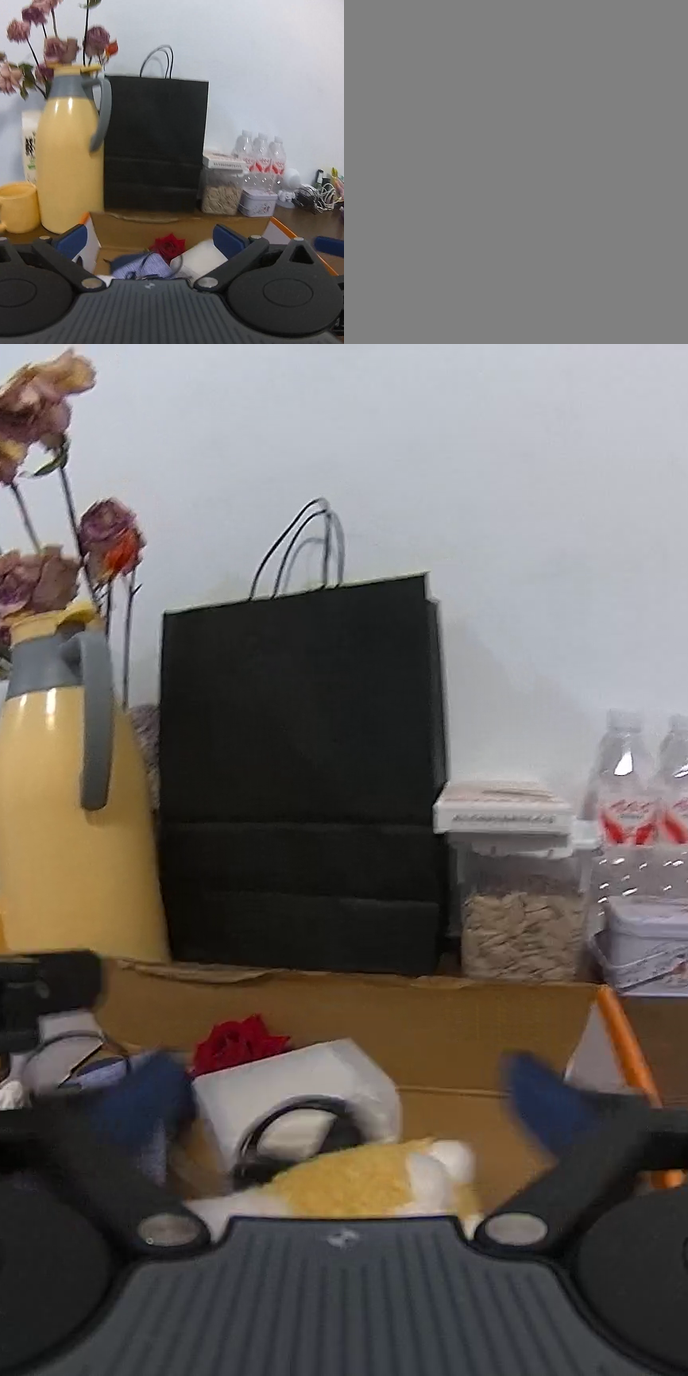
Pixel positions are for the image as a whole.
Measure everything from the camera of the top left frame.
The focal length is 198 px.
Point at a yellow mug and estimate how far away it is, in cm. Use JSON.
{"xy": [15, 209], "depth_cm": 30.4}
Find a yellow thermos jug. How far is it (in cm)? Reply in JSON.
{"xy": [70, 164], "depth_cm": 31.5}
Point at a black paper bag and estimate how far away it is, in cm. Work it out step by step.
Position in the image: (155, 143)
Opposite edges: (153, 211), (157, 78)
Apparent size = sqrt((157 - 153)^2 + (211 - 78)^2) = 133 px
Actual size: about 32.3 cm
Depth = focal length * actual size / apparent size = 198 * 32.3 / 133 = 48.1 cm
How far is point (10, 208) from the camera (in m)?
0.299
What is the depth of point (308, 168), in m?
0.591
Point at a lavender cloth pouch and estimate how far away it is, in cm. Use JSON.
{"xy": [144, 266], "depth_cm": 22.6}
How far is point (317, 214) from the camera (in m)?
0.490
